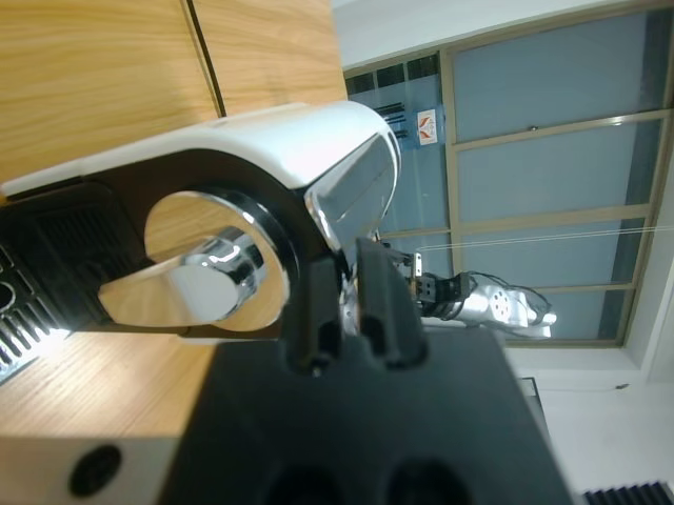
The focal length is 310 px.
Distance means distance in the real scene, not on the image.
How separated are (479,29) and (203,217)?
2.612m

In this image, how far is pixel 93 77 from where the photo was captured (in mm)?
239

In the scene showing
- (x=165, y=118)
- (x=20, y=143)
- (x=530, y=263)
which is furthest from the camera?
(x=530, y=263)

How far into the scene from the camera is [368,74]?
2391mm

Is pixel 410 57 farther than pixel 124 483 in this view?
Yes

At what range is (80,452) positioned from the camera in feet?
0.720

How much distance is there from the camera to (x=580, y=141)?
226.5 cm

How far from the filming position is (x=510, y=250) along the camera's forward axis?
2756 millimetres

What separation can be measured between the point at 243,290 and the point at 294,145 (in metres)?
0.059

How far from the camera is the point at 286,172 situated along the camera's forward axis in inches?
4.33

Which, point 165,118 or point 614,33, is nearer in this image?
point 165,118

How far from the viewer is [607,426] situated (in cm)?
232.0

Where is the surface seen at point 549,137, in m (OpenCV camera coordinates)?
(1.518, -1.003, 2.300)

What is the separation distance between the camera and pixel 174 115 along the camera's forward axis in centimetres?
31.5

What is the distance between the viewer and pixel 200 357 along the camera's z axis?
334 millimetres

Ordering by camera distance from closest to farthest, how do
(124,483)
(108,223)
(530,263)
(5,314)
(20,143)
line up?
(108,223) < (5,314) < (20,143) < (124,483) < (530,263)

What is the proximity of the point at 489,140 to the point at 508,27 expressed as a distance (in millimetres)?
704

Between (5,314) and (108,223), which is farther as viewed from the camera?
(5,314)

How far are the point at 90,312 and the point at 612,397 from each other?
340.4 centimetres

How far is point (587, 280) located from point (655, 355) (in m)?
0.748

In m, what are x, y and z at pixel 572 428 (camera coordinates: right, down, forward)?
(1.759, 1.203, 2.381)

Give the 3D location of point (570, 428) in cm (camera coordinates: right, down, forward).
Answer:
(174.5, 120.4, 238.5)

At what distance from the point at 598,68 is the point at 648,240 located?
1.357 metres
